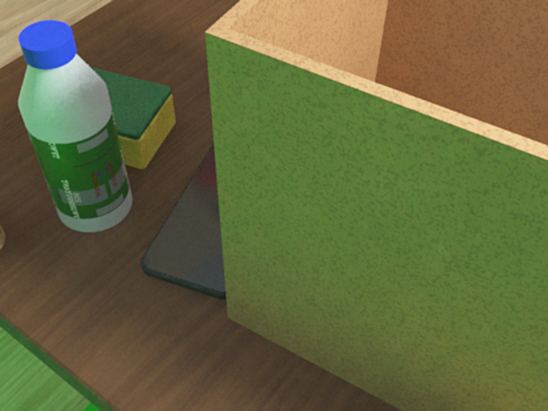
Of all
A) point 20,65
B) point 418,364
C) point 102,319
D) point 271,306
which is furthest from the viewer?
point 20,65

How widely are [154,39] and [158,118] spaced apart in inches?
5.69

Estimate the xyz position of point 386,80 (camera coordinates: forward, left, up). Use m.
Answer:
(0.485, -0.082, 0.092)

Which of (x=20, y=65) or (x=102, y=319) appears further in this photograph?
(x=20, y=65)

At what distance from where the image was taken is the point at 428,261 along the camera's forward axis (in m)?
0.289

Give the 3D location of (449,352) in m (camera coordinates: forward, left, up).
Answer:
(0.328, -0.086, -0.072)

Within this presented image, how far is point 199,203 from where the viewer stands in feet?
1.595

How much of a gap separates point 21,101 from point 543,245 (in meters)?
0.308

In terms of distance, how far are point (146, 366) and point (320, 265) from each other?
0.145m

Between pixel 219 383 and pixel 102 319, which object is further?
pixel 102 319

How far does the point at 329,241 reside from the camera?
0.318 m

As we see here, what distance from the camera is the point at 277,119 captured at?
0.279m

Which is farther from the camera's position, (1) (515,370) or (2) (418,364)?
(2) (418,364)

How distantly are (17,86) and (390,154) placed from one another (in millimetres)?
429

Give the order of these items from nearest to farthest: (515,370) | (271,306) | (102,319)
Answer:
1. (515,370)
2. (271,306)
3. (102,319)

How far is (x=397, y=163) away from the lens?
259 mm

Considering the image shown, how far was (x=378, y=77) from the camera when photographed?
1.600 ft

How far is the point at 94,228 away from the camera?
47.5cm

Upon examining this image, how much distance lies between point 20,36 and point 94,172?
0.319 feet

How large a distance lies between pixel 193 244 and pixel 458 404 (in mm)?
204

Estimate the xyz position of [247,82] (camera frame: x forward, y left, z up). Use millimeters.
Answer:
(273, 11, 50)

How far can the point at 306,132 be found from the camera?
274 millimetres

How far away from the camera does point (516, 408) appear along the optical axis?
1.081ft
